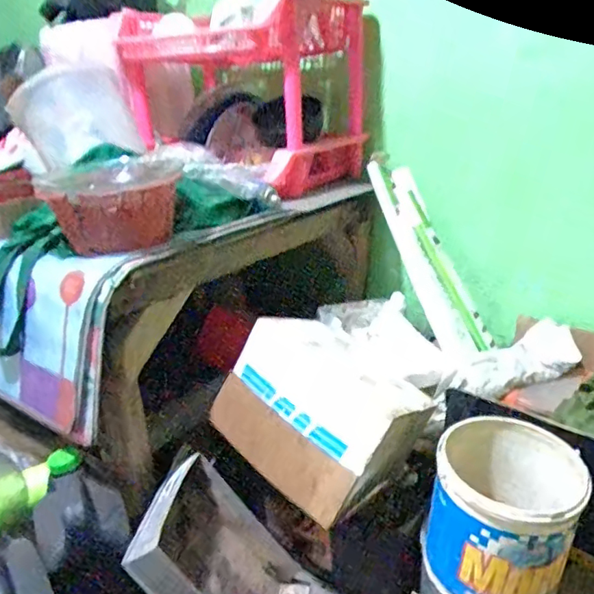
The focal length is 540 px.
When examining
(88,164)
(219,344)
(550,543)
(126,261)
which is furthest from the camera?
(219,344)

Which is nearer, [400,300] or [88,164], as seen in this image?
[88,164]

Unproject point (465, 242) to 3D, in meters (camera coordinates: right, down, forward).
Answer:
(0.363, -0.117, 1.154)

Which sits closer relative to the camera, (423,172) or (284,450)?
(284,450)

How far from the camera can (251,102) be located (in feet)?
3.426

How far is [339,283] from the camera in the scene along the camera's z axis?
1.175 meters

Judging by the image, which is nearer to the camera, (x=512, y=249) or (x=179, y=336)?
(x=179, y=336)

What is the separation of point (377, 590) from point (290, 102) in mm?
848

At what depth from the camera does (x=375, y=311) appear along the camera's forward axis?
123.3 cm

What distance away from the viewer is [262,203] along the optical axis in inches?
36.25

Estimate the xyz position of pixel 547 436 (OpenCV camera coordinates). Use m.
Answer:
(0.343, 0.191, 0.730)

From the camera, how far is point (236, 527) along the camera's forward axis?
2.811 feet

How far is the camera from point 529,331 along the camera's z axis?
1094mm

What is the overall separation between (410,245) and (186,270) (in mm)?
487

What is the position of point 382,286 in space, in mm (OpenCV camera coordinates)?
(205, -26, 1284)

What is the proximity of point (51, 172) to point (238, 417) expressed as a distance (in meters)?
0.536

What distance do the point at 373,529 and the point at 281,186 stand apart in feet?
2.036

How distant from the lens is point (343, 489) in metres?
0.745

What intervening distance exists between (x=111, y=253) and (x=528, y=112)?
77.4 cm

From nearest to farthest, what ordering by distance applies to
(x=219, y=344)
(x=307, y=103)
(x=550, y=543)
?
(x=550, y=543) < (x=219, y=344) < (x=307, y=103)

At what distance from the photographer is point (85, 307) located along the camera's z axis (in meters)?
0.715

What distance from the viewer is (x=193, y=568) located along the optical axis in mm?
787

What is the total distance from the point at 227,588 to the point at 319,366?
36.4 centimetres
